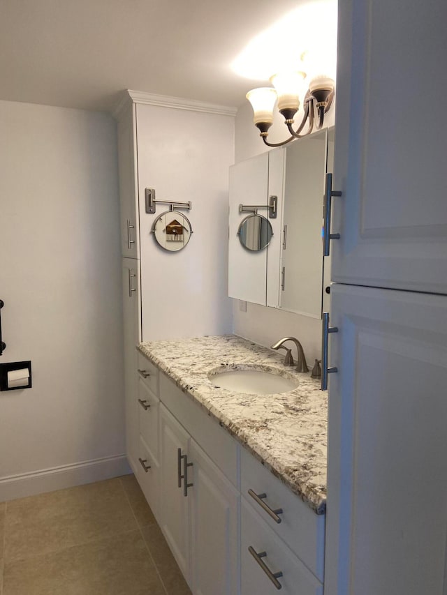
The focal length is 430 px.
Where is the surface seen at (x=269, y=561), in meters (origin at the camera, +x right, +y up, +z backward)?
(0.12, -0.70, -1.14)

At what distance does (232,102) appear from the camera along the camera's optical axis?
2.38 metres

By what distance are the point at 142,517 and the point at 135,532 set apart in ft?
0.41

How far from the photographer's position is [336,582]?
0.87 m

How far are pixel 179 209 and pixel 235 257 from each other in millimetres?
419

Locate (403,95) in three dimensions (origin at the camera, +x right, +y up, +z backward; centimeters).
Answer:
(28, 31, -67)

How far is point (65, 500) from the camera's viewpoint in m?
2.61

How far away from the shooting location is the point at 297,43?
1655 mm

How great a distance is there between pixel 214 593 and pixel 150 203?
1788 mm

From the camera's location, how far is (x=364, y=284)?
769 mm

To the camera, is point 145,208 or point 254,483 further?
point 145,208

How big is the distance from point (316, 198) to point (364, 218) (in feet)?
3.26

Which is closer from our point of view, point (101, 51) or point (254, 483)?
point (254, 483)

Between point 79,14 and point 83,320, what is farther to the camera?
point 83,320

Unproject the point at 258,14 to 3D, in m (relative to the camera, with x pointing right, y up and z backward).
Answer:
(0.12, 0.96, -1.47)

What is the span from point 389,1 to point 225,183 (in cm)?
187

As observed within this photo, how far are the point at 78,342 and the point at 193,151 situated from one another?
134 centimetres

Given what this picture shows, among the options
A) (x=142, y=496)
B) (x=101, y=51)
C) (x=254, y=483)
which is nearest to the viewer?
(x=254, y=483)

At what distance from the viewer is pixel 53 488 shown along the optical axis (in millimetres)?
2701

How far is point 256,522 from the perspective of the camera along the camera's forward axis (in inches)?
47.1

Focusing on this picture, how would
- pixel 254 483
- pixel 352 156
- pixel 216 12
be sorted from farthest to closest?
pixel 216 12
pixel 254 483
pixel 352 156

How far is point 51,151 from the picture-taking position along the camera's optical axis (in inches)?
99.0

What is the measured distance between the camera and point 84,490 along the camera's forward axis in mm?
2715
